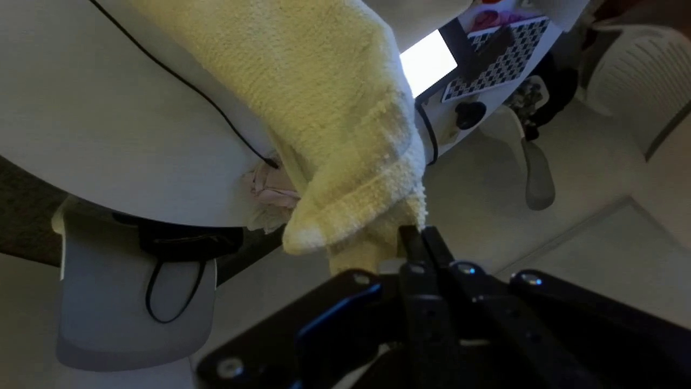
Taking depth into account, what's the distance between pixel (49, 213) and the pink cloth at (272, 186)? Roughly is fine. Answer: Somewhere around 1.3 m.
Camera distance of pixel (281, 215)? Roughly is fine. Answer: Somewhere near 1.1 m.
What's the depth of pixel (11, 281) in this frame? Roughly is fine. Answer: It's about 1.8 m away.
Could you estimate how far the pink cloth at (272, 186) is from the camera? Roughly is fine. Answer: Close to 1.0 m.
